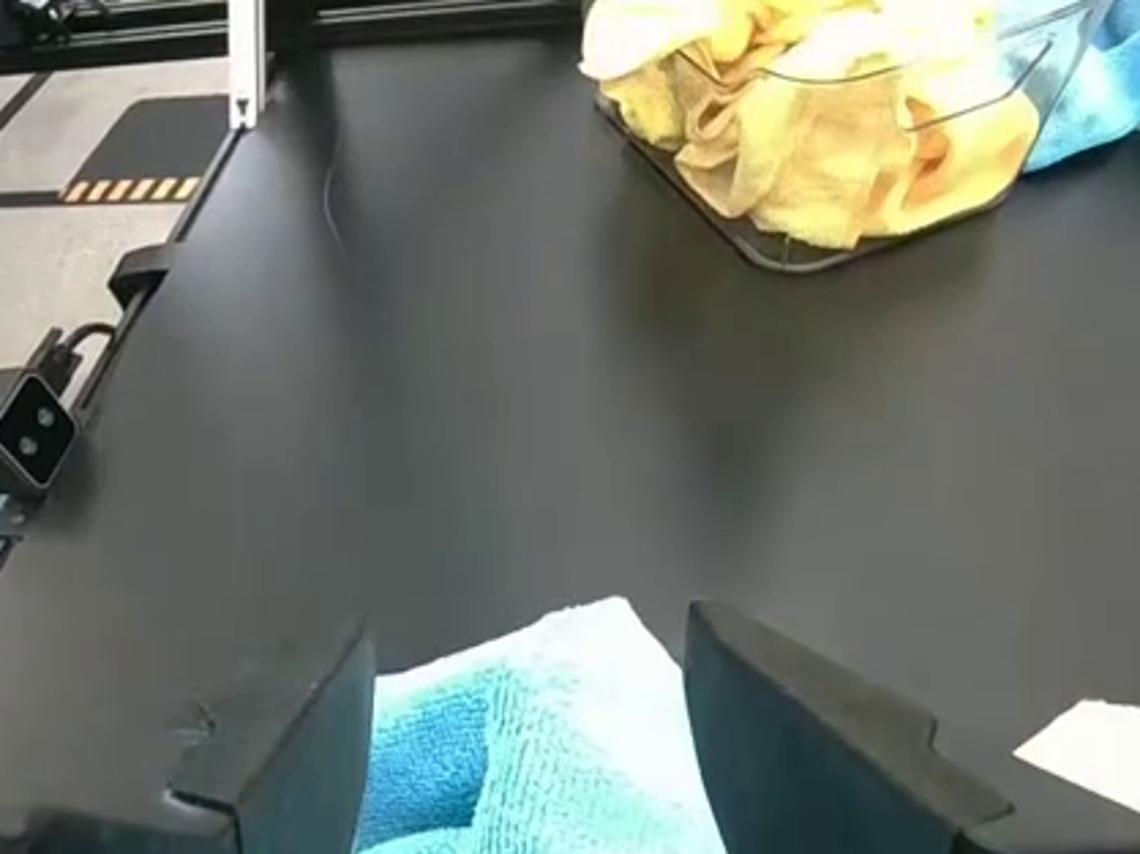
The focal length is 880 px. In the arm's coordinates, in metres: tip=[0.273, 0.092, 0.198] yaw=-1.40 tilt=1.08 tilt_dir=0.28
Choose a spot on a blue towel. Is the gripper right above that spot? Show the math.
Blue towel: pixel (516, 776)
Going straight down, the gripper lands at: (584, 813)
Offset right in the image ≈ -0.012 m
Offset up in the image ≈ 0.008 m
Image right, in the arm's axes = (cos(yaw), sin(yaw)) = (cos(-1.40), sin(-1.40)) = (0.170, -0.985)
Image up, in the arm's axes = (-sin(yaw), cos(yaw)) = (0.985, 0.170)
Move = offset right × image right + offset up × image up = -0.012 × (0.170, -0.985) + 0.008 × (0.985, 0.170) = (0.006, 0.013) m
New position = tip + move = (0.273, 0.092) + (0.006, 0.013) = (0.279, 0.105) m
Distance to move = √(0.006² + 0.013²) = 0.014 m
Lined up (within 0.02 m)? 0.014 < 0.02, so yes
